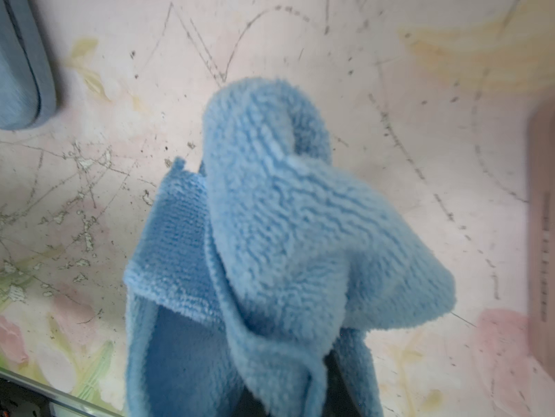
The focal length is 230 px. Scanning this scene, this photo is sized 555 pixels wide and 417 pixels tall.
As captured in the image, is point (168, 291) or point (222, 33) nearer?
point (168, 291)

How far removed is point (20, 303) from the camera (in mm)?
290

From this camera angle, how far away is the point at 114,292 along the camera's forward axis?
0.245 metres

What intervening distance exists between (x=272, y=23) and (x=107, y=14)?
0.402 ft

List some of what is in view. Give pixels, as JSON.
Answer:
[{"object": "blue eyeglass case", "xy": [0, 65]}, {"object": "fluffy blue cloth", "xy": [285, 234]}]

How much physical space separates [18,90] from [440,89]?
27.2 cm

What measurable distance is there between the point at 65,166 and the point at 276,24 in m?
0.214

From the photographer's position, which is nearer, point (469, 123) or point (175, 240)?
point (175, 240)

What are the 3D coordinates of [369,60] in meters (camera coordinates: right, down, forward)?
(0.055, -0.083, 0.136)

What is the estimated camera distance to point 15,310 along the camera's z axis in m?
0.297

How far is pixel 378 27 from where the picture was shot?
13.1cm

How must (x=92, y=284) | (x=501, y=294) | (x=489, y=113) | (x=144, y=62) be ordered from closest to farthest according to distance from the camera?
(x=489, y=113) → (x=501, y=294) → (x=144, y=62) → (x=92, y=284)

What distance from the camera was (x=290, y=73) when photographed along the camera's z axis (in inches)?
5.88

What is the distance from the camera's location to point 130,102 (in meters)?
0.184

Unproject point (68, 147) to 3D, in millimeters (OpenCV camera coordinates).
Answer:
(-180, -49, 212)

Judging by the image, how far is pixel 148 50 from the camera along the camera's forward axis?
0.170m

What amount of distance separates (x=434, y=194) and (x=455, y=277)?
0.058m

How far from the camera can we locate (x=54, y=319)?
0.923ft
